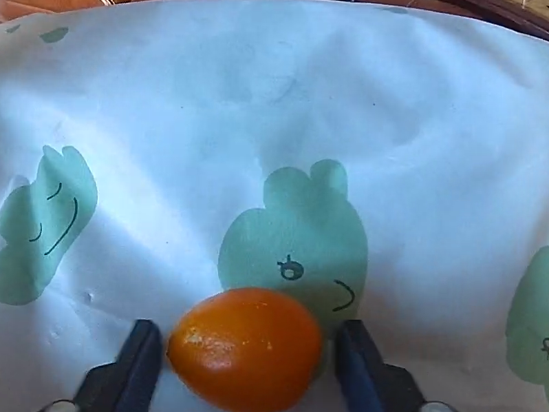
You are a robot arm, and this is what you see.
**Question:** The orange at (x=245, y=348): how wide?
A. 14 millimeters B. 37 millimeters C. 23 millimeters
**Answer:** B

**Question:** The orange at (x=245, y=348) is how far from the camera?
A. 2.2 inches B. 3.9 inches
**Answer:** B

